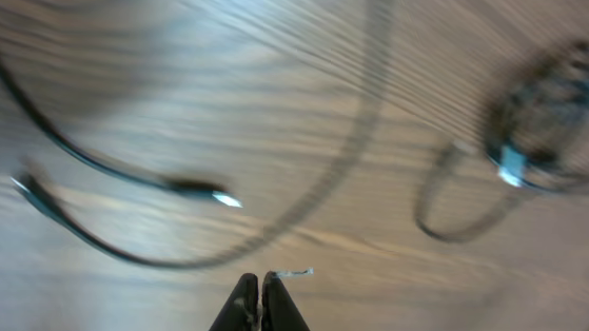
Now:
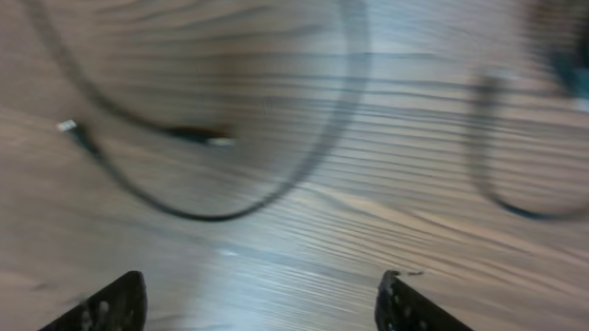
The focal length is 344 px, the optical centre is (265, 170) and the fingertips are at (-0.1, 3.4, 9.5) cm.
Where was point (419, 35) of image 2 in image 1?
[420, 105]
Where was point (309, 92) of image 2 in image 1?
[312, 149]
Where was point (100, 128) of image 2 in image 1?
[54, 178]
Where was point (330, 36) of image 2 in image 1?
[346, 99]
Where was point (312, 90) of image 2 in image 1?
[316, 147]
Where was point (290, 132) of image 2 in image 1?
[285, 184]
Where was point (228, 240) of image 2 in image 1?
[212, 283]
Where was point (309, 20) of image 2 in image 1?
[332, 81]
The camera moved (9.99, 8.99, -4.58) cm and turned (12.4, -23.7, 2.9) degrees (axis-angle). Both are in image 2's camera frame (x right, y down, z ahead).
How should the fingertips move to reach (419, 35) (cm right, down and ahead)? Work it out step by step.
Match in image 1: (420, 105)
Lens distortion: small
Without the rotation = (420, 105) rotated by (-12.4, 23.7, -2.9) degrees = (635, 157)
Disparity in x = 635 - 419 = 216 px
Pixels from centre = 635 - 265 = 370 px
Depth = (focal length · move right - pixels from centre · move ahead) / disparity = (344 · 9.99 - 370 · (-4.58)) / 216 = (3436.56 - (-1694.6)) / 216 = 5131.16 / 216 = 23.8 cm
Right of the camera ≈ 10.8 cm
Down from the camera ≈ -9.5 cm
Offset = (right, down, depth) - fingertips = (10.8, -9.5, 23.8) - (-0.1, 3.4, 9.5) = (10.9, -12.9, 14.3) cm
Between the fingers? no
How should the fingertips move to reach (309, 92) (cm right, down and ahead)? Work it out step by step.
Match in image 1: (312, 149)
Lens distortion: small
Without the rotation = (312, 149) rotated by (-12.4, 23.7, -2.9) degrees = (478, 221)
Disparity in x = 478 - 309 = 169 px
Pixels from centre = 478 - 265 = 213 px
Depth = (focal length · move right - pixels from centre · move ahead) / disparity = (344 · 9.99 - 213 · (-4.58)) / 169 = (3436.56 - (-975.54)) / 169 = 4412.1 / 169 = 26.1 cm
Right of the camera = (x - centre x) · depth / focal length = (309 - 265) · 26.1 / 344 = 3.3 cm
Down from the camera = (y - centre y) · depth / focal length = (92 - 170) · 26.1 / 344 = -5.9 cm
Offset = (right, down, depth) - fingertips = (3.3, -5.9, 26.1) - (-0.1, 3.4, 9.5) = (3.4, -9.3, 16.6) cm
Between the fingers? no
